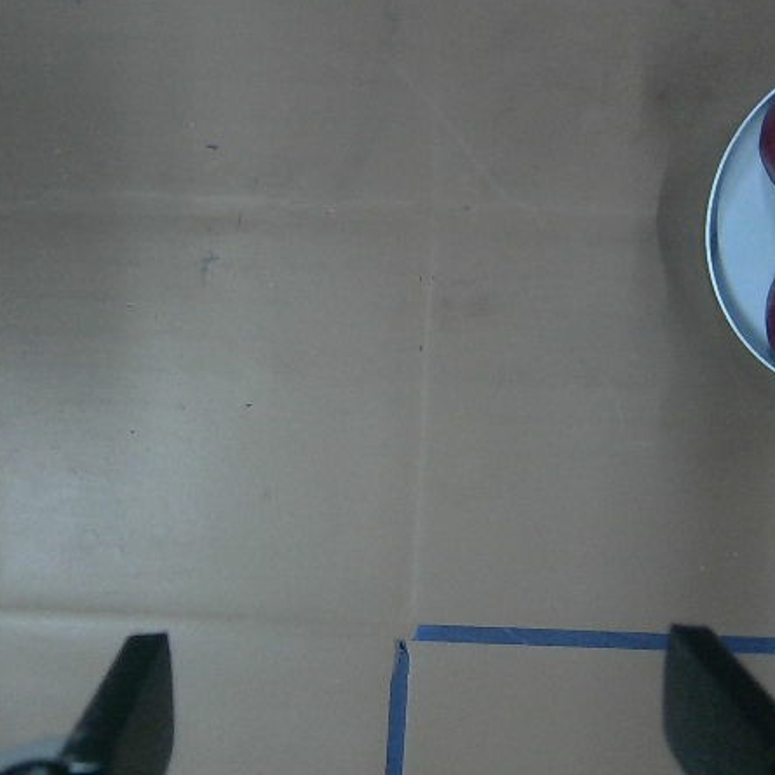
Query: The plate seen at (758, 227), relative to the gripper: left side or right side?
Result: Right.
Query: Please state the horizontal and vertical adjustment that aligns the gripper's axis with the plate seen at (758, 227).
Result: Right by 20.0 cm / up by 10.0 cm.
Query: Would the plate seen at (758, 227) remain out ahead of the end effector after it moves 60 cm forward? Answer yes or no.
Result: No.
